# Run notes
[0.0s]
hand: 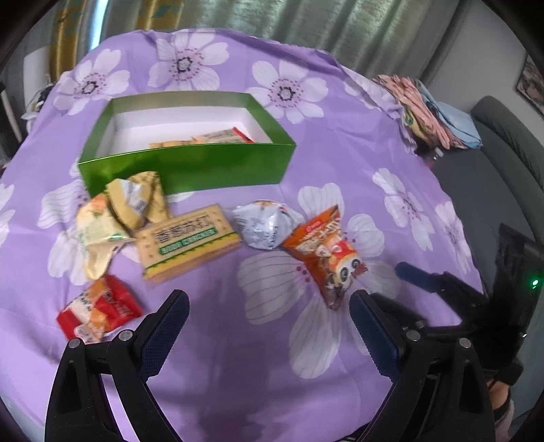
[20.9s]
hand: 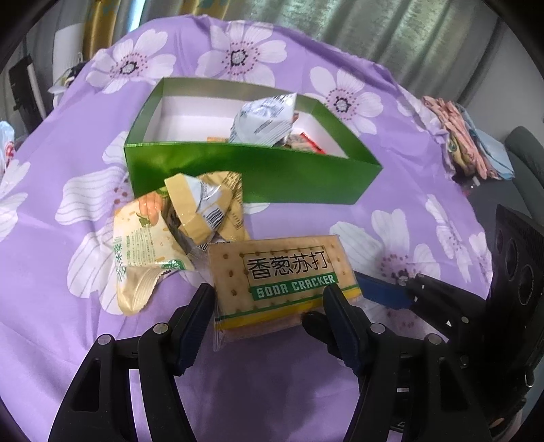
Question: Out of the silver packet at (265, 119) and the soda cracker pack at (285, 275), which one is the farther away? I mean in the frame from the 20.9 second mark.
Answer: The silver packet sits farther back.

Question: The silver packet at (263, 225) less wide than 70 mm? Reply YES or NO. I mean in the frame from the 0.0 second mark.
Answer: YES

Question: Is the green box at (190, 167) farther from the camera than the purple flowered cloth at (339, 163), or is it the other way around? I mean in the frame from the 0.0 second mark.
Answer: the purple flowered cloth

